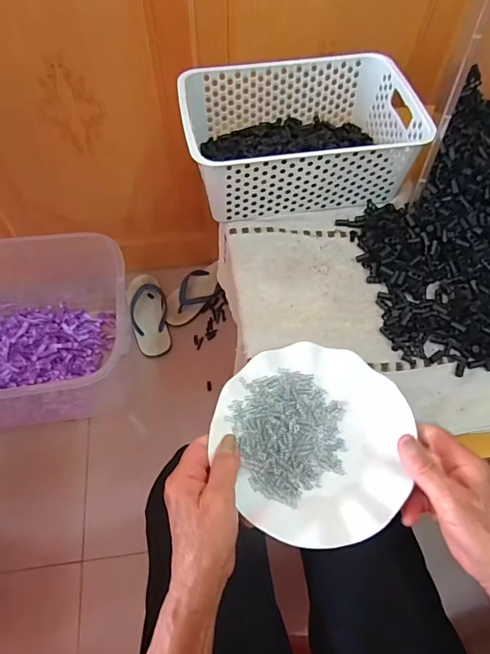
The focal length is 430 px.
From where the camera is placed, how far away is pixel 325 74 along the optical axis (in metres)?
0.632

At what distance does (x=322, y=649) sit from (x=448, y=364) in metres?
0.339

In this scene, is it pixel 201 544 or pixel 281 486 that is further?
pixel 281 486

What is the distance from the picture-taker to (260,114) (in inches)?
25.93

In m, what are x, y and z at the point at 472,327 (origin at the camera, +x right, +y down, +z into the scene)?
(0.266, 0.001, 0.502)

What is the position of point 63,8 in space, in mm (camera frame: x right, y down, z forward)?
(-264, -464, 625)

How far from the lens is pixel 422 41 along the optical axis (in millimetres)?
720

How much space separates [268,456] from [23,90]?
0.714 meters

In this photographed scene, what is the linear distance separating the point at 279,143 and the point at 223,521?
1.600 feet

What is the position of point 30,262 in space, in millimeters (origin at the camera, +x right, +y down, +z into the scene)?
(-532, -159, 1061)

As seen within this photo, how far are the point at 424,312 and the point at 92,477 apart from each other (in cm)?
75.2

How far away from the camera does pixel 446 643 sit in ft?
1.436

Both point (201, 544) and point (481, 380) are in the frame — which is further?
point (481, 380)

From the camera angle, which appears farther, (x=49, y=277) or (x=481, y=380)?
(x=49, y=277)

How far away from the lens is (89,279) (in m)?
1.073

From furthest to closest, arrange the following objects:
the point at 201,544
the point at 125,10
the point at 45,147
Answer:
the point at 45,147
the point at 125,10
the point at 201,544

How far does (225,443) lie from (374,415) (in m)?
0.147

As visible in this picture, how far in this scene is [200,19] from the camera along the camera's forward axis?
65.8 cm

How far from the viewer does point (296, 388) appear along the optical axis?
43.5 cm

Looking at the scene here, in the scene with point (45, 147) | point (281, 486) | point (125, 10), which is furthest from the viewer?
point (45, 147)

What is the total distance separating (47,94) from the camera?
722 mm

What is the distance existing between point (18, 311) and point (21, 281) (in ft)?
0.272

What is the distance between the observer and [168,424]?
104.5 cm
